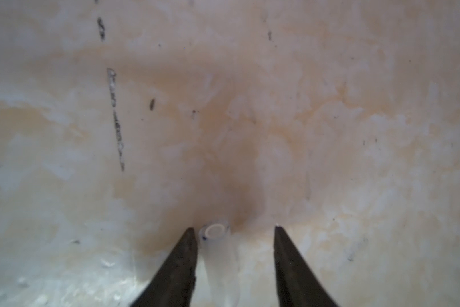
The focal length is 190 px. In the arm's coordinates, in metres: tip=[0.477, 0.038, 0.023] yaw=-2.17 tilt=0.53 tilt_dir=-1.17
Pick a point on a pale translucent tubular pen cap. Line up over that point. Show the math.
Pale translucent tubular pen cap: pixel (217, 246)
Where the gripper would land: (231, 233)
Gap right in the image ≈ -0.008 m
Gap up in the image ≈ -0.004 m
Image right, in the arm's axes = (cos(yaw), sin(yaw)) = (cos(-2.17), sin(-2.17)) = (-0.564, -0.826)
Image up, in the arm's axes = (-sin(yaw), cos(yaw)) = (0.826, -0.564)
Move = gap right × image right + gap up × image up = -0.008 × (-0.564, -0.826) + (-0.004) × (0.826, -0.564) = (0.001, 0.009) m
New position = tip + move = (0.477, 0.038) + (0.001, 0.009) = (0.478, 0.047) m
Length of the move = √(0.001² + 0.009²) = 0.009 m
Already lined up (within 0.02 m)? 0.009 < 0.02, so yes
